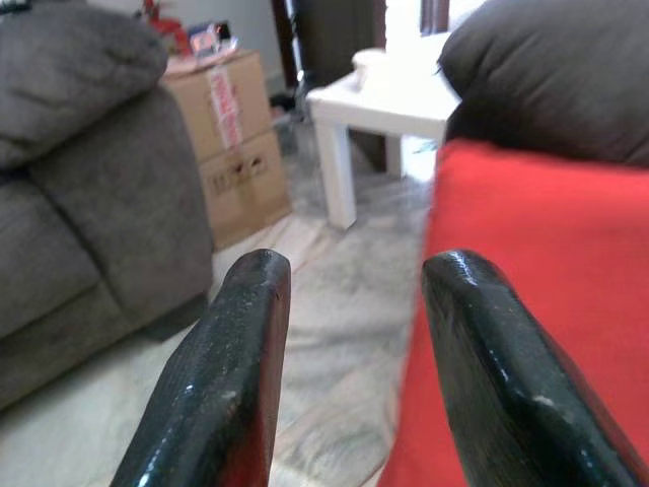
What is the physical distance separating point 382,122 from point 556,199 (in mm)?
520

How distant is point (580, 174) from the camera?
0.973ft

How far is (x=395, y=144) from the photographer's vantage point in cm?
114.0

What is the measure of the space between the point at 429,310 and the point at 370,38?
104.8cm

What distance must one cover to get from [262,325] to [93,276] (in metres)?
0.697

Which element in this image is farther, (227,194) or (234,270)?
(227,194)

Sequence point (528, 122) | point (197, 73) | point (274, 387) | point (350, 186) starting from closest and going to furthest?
point (274, 387) → point (528, 122) → point (197, 73) → point (350, 186)

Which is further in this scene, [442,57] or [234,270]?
[442,57]

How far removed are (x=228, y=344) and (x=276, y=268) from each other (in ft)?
0.096

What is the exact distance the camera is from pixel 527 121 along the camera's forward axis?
1.067ft

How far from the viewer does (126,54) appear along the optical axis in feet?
1.739

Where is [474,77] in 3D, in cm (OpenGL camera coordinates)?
(12.3, 14.1, -34.8)

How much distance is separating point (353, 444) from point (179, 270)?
16.81 inches

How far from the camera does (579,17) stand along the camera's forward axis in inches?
11.66

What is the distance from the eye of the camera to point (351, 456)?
0.623 m

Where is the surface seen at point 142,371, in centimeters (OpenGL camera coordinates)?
(-36.1, -24.9, -79.1)

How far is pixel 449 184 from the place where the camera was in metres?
0.371

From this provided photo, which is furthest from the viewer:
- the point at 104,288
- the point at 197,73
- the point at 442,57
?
the point at 197,73

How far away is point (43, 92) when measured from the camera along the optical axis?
0.491 m

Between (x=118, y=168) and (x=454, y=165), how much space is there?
48.5 cm

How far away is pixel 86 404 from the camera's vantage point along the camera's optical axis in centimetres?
75.9

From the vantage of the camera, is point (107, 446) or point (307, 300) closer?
point (107, 446)

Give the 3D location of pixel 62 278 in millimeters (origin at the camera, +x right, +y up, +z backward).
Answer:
(-399, -53, -610)
